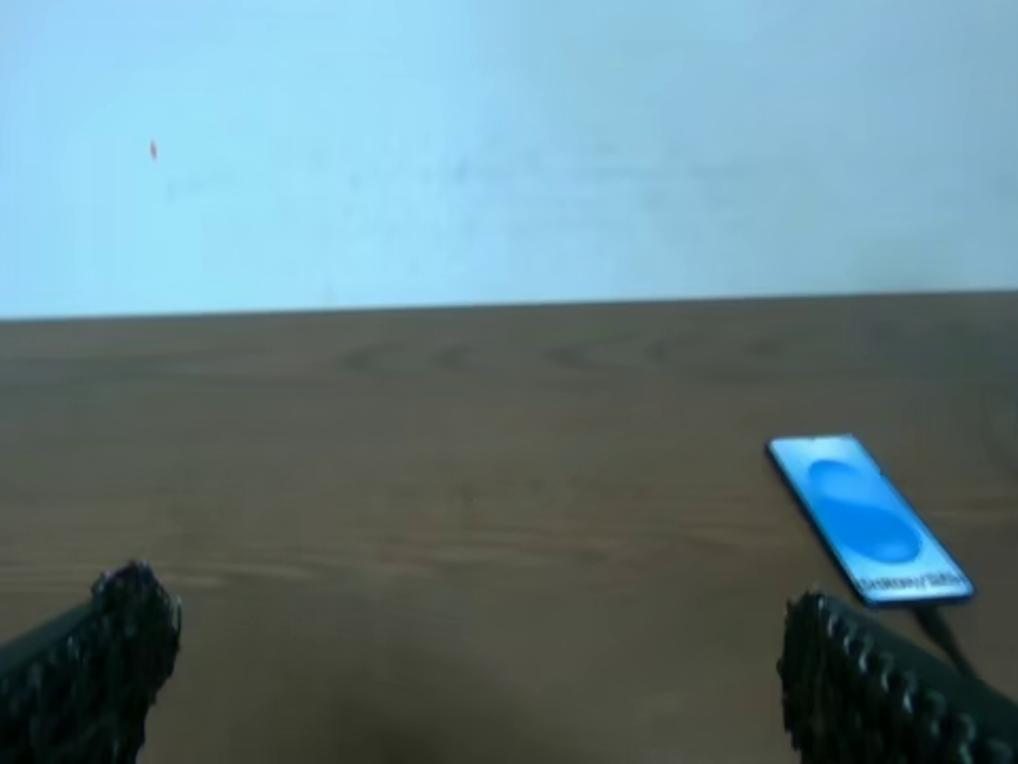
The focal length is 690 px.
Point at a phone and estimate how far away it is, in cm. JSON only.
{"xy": [900, 569], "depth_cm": 44.3}
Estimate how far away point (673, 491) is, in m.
0.504
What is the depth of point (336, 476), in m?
0.507
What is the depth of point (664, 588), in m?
0.434
